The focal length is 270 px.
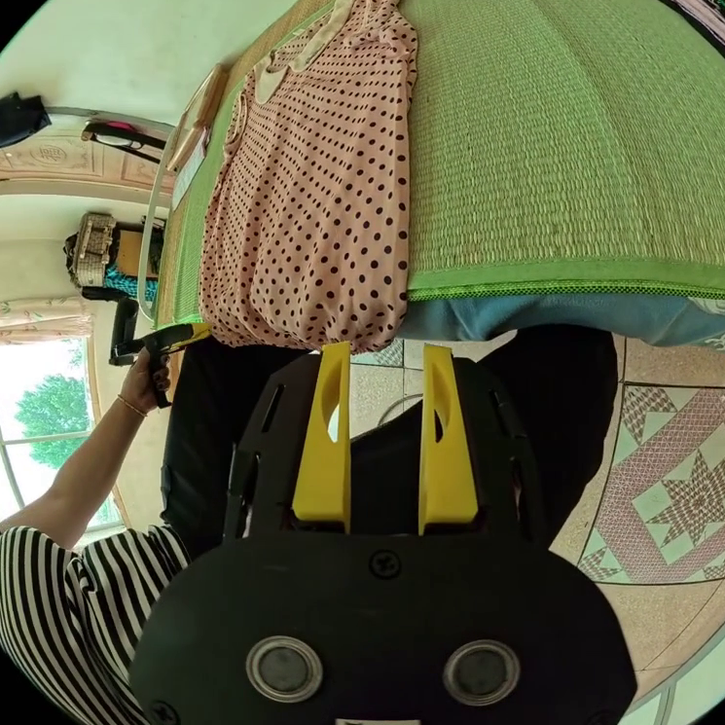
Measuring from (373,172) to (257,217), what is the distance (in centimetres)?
21.1

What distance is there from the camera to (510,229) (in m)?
0.143

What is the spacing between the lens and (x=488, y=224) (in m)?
0.152

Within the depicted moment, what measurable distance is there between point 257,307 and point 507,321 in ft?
0.901

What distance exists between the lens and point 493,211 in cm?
14.9

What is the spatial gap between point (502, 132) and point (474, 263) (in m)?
0.108

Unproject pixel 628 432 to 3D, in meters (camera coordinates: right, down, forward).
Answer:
(0.645, 0.181, 0.452)

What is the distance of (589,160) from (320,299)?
0.233 m

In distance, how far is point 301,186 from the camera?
27.1 centimetres

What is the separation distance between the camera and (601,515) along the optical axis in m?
0.487

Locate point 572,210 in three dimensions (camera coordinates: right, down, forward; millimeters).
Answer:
(123, -90, 115)

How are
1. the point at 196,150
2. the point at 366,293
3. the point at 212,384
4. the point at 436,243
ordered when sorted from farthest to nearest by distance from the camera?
the point at 196,150 → the point at 212,384 → the point at 366,293 → the point at 436,243

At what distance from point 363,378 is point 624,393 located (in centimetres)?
78.5

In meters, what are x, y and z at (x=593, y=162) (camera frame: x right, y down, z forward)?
(0.140, -0.125, 0.100)

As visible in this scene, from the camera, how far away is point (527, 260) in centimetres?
13.7

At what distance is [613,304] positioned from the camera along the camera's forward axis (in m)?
0.118

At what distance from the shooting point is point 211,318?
42.5 centimetres

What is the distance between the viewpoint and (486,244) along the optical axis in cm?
15.4

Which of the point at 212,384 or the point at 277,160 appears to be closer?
the point at 277,160

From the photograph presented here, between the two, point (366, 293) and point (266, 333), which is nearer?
point (366, 293)

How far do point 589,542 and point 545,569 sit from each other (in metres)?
0.892

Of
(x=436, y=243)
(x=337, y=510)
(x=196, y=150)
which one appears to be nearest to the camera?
(x=337, y=510)
